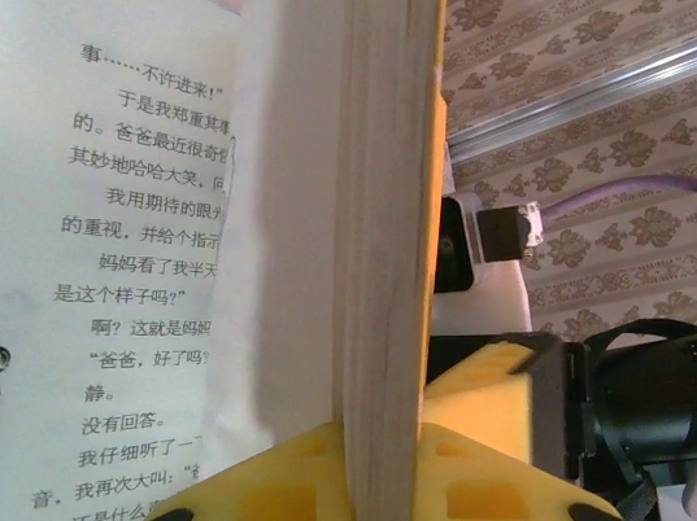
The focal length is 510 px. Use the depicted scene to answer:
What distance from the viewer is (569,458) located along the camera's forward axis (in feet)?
0.587

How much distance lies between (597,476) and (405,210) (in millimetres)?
244

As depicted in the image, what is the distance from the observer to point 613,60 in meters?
0.809

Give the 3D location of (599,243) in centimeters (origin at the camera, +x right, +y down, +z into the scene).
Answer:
(41.6, -2.9, 81.9)

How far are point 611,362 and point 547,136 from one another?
0.766 m

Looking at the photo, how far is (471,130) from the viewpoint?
97.0cm

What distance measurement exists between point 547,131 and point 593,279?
0.290 meters

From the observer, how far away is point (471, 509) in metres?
0.070

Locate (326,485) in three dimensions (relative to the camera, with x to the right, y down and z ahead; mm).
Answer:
(-3, 31, 69)

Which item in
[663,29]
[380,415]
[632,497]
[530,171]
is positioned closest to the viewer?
[380,415]

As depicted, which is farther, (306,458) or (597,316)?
(597,316)

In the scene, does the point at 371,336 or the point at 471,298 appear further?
the point at 471,298

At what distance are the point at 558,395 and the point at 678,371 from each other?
101mm

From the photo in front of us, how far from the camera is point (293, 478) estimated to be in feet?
0.234

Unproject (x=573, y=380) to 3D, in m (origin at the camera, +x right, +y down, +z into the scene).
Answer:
(0.087, 0.046, 0.190)

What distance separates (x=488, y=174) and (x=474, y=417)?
895mm

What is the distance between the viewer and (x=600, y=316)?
2.602ft

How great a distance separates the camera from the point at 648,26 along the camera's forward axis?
29.10 inches

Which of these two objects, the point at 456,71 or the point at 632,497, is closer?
the point at 632,497

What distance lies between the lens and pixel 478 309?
8.28 inches

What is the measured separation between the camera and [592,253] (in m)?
0.821

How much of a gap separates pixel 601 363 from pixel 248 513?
0.720 feet

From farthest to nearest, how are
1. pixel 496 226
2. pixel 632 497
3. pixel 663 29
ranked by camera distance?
1. pixel 663 29
2. pixel 632 497
3. pixel 496 226
